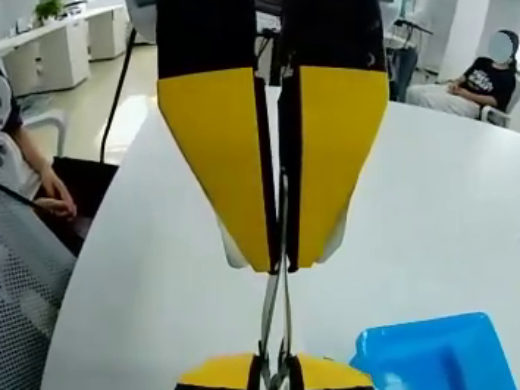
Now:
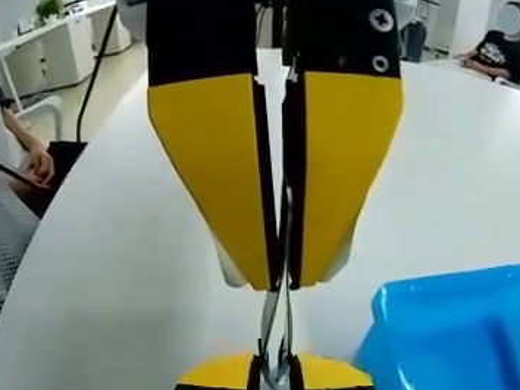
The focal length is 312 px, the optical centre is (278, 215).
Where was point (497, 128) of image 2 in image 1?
[474, 175]
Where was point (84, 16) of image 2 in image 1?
[82, 19]
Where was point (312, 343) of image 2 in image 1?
hidden
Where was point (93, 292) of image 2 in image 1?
[137, 326]
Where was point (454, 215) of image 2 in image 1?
[425, 265]
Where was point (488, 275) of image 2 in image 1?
[441, 324]
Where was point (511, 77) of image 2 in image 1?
[498, 104]
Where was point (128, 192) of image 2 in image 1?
[156, 237]
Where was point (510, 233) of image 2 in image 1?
[472, 279]
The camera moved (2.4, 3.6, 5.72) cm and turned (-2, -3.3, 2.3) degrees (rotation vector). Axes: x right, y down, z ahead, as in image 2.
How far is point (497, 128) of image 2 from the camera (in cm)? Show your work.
Match in image 1: (474, 175)
Lens distortion: too large to triangulate
Estimated depth ≈ 39.2 cm
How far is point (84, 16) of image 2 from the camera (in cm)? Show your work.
Match in image 1: (82, 19)
Lens distortion: too large to triangulate
Estimated depth ≈ 227.9 cm
